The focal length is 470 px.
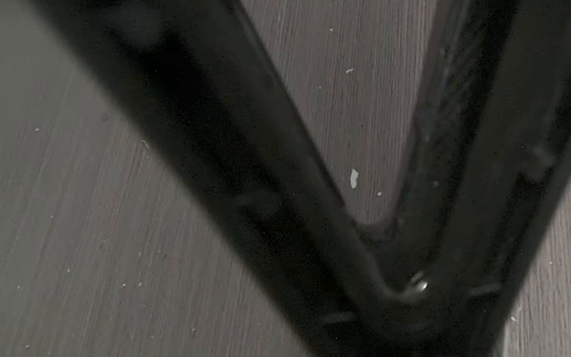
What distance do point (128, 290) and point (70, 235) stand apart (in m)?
0.09

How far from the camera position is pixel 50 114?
52.7cm

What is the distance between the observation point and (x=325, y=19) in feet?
1.28

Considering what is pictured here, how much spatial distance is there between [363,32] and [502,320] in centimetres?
33.0

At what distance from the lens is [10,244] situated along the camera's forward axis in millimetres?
474

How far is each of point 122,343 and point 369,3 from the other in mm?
282

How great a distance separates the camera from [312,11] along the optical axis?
401 millimetres

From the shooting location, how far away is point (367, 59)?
1.145ft

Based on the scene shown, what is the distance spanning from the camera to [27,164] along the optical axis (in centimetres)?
51.1

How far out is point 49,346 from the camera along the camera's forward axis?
399 mm

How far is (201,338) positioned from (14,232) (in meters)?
0.22

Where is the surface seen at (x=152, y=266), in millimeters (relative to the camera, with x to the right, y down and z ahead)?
(-85, 59, 378)

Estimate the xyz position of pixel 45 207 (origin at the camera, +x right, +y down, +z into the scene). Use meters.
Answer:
(-0.178, 0.026, 0.471)

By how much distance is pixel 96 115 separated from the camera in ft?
1.61

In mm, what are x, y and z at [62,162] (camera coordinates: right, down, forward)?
(-171, -8, 486)

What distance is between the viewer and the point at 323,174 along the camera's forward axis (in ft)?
0.18
